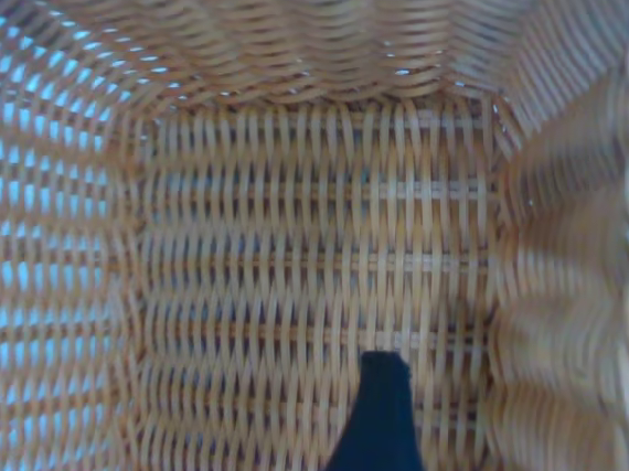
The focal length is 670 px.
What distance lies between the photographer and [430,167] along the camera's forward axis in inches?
9.38

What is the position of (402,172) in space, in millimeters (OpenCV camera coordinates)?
(31, -22, 241)

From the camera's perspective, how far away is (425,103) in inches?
9.38

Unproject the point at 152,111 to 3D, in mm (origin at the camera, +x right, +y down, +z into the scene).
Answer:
(-61, -47, 259)

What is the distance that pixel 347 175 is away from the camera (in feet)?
0.80

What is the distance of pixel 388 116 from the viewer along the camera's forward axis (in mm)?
241

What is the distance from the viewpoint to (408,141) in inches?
9.45

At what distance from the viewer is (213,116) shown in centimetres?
25.6

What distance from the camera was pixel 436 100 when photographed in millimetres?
237

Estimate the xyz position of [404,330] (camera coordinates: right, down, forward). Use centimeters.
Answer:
(3.2, 3.4, 24.1)

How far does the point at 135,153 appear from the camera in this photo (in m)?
0.26

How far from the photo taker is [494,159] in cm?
23.4
